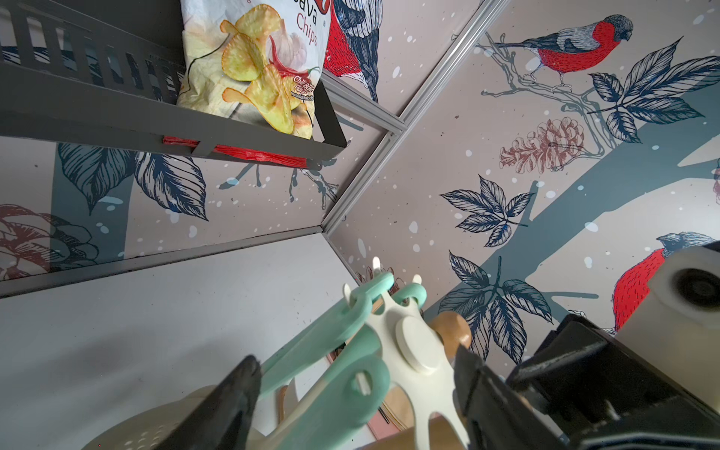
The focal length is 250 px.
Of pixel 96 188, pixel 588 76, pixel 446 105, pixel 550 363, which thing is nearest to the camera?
pixel 550 363

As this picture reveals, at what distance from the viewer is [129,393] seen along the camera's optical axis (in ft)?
1.119

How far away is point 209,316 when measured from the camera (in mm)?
469

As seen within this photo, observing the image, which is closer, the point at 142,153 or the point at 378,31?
the point at 142,153

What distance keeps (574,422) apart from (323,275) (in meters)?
0.616

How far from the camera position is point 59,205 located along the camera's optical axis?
0.353 m

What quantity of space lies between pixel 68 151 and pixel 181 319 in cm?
27.7

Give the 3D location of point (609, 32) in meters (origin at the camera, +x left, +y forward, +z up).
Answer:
(-0.523, 0.524, 0.366)

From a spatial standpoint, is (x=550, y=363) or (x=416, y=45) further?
(x=416, y=45)

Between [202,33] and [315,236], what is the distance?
64.8cm

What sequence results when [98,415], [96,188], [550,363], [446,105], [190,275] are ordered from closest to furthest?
[550,363] < [98,415] < [96,188] < [190,275] < [446,105]

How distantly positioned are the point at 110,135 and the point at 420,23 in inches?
23.06

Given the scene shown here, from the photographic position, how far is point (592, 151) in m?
0.556

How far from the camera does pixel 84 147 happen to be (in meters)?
0.331

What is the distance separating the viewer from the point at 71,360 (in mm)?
328

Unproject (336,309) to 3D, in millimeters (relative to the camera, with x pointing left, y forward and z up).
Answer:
(11, 131, -44)

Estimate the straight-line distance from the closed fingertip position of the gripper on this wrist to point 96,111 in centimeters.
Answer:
21.7

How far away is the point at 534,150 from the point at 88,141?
76.0cm

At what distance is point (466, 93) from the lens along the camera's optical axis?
674 mm

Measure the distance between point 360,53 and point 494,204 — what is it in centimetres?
47.4

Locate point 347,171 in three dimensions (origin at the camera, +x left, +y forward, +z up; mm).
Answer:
(36, 840, 151)

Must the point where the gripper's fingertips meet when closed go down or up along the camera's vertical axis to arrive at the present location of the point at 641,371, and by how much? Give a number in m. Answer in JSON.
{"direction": "down", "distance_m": 0.037}

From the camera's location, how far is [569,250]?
593mm

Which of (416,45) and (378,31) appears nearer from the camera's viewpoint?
(378,31)

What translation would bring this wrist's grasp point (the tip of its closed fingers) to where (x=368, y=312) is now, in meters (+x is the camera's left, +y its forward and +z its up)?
(-0.005, 0.026, 0.009)

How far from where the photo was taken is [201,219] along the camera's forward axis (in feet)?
1.794

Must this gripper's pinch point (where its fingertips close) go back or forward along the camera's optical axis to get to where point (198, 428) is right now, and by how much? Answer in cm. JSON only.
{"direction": "back", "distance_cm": 3.3}
